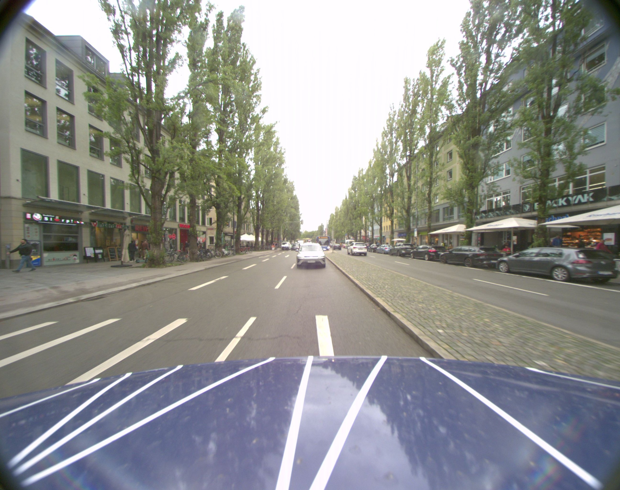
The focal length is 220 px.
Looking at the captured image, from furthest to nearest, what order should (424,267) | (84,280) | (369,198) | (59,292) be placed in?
(369,198) > (424,267) > (84,280) > (59,292)

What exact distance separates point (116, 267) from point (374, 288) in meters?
16.7

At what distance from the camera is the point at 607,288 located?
7.93 meters

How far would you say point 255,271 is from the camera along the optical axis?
13388 millimetres

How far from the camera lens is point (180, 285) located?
367 inches

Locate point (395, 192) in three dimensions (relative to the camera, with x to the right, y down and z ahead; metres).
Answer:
(13.32, -8.61, 34.51)

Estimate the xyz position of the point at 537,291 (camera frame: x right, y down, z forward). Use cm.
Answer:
(787, 151, 757)

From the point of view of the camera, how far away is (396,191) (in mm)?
34644

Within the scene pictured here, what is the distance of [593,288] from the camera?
26.0 feet

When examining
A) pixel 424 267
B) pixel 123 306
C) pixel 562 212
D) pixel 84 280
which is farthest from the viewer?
pixel 562 212

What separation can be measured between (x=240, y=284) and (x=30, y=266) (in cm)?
1258

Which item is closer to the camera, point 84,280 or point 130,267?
point 84,280

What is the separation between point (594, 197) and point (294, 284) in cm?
2211

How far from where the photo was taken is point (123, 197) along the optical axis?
2003 centimetres

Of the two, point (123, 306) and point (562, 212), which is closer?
point (123, 306)

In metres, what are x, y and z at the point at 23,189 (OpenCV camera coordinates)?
(-17.44, -3.51, 13.20)

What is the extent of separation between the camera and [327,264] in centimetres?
1532

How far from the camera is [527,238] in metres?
22.1

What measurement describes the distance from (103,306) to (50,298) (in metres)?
2.47

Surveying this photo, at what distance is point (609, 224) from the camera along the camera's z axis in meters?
14.1

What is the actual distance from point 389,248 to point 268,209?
22.9 m

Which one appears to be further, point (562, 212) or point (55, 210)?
point (562, 212)

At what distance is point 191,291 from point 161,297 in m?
1.00
